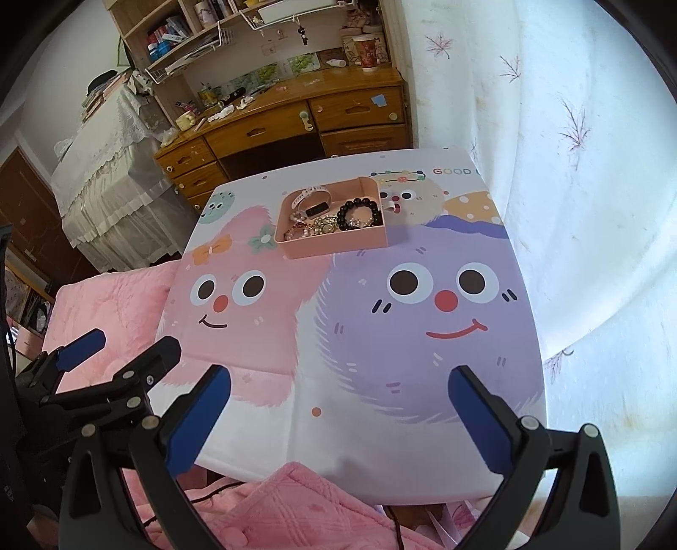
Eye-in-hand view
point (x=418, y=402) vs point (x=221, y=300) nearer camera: point (x=418, y=402)
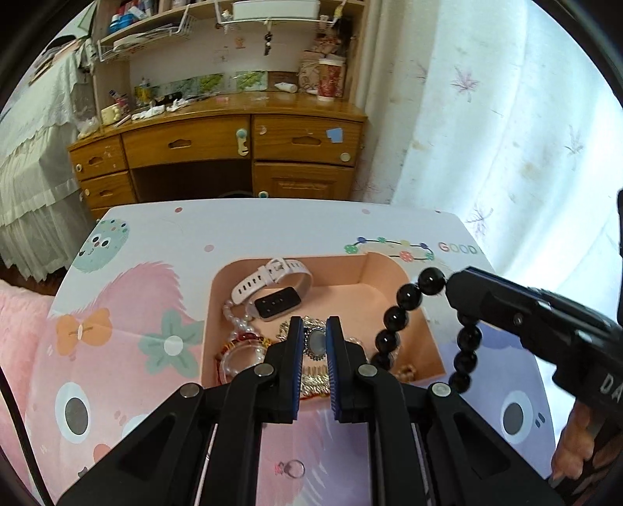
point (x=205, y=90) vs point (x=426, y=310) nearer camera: point (x=426, y=310)
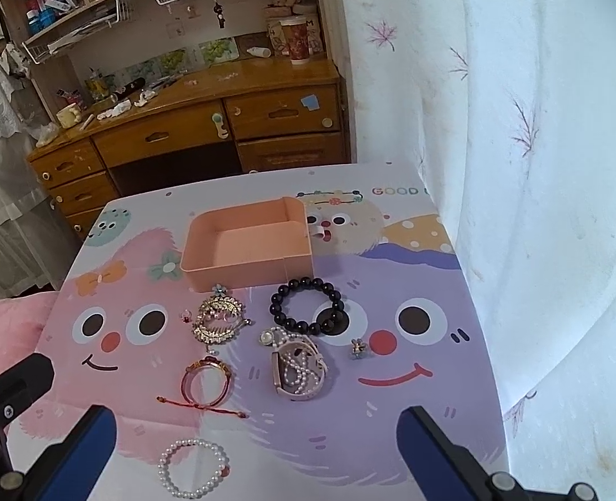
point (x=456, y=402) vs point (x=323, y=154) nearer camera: point (x=456, y=402)
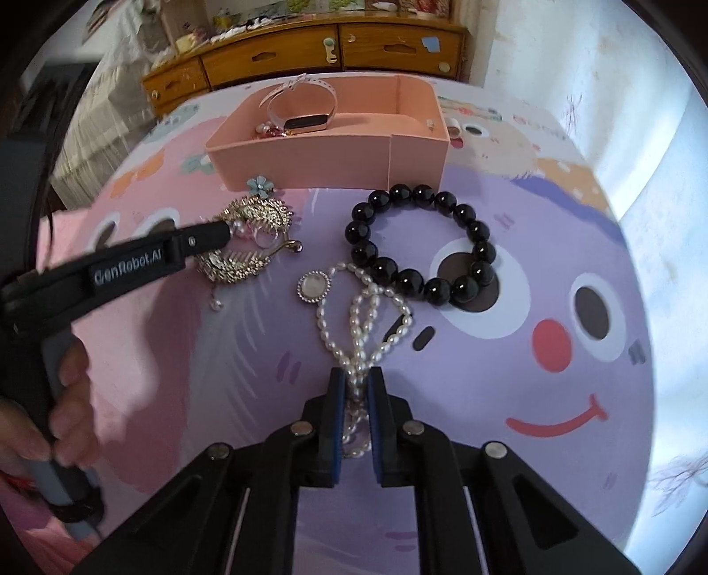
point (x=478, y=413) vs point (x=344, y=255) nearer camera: point (x=478, y=413)
